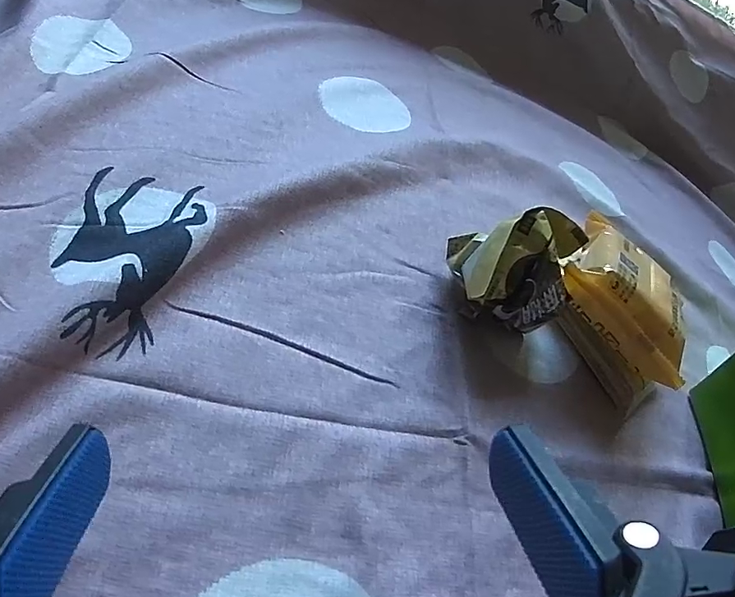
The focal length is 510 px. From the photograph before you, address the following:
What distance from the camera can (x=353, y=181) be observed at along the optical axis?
259mm

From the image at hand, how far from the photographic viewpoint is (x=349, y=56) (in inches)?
14.47

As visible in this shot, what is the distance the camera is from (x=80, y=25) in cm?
25.5

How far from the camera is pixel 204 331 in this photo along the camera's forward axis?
0.181m

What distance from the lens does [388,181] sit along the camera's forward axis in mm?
276

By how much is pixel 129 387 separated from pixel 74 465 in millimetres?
71

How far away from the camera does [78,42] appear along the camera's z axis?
24.9 cm

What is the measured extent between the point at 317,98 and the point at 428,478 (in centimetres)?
24.1

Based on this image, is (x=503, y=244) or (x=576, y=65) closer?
(x=503, y=244)

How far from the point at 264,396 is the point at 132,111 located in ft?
0.565

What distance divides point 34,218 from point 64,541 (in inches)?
5.89

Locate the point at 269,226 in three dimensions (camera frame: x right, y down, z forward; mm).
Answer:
(-44, -33, 222)

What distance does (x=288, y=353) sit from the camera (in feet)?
0.622

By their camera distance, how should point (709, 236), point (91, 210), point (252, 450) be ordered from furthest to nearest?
point (709, 236) → point (91, 210) → point (252, 450)

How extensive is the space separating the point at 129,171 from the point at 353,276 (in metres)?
0.116

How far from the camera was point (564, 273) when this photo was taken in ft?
0.753

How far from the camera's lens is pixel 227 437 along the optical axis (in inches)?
6.28

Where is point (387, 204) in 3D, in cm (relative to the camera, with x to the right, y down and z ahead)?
(1.1, -5.0, 26.7)

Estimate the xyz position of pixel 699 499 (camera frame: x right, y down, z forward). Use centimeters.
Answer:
(18.9, 11.1, 22.1)

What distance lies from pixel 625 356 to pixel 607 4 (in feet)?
1.508

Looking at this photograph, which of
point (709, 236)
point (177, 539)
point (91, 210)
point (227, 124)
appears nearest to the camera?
point (177, 539)

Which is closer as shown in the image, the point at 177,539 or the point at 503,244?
the point at 177,539
